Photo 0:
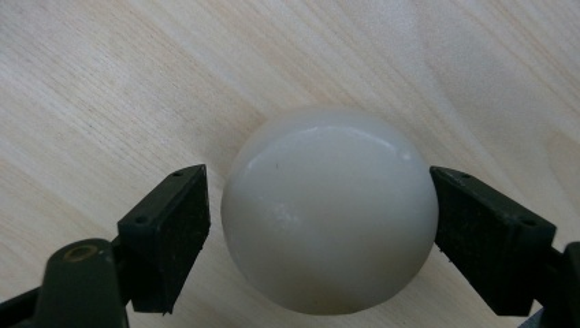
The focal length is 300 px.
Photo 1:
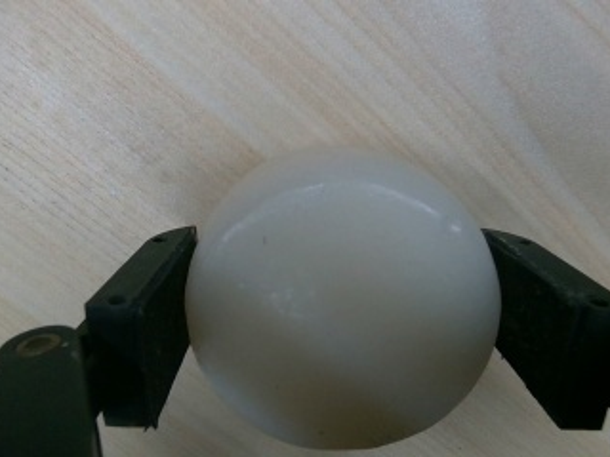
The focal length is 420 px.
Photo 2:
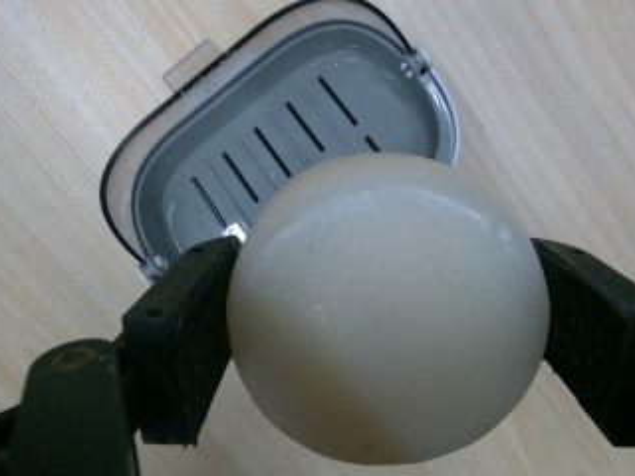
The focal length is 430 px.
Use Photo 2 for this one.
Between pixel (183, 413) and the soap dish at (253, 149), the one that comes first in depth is pixel (183, 413).
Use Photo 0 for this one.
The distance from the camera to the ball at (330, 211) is 3.0 in.
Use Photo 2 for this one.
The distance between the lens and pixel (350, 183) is 3.0 in.
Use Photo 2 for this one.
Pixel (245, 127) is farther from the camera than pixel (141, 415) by 4.2 in.
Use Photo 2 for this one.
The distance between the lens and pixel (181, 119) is 6.6 in.
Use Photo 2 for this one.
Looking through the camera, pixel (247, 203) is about 7.2 in away.
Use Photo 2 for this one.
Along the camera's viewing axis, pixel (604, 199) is 7.9 in out.
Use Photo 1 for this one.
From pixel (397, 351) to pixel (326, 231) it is 1.1 in.
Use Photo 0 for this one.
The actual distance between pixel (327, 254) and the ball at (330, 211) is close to 0.5 in.
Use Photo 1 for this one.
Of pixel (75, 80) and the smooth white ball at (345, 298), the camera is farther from pixel (75, 80).
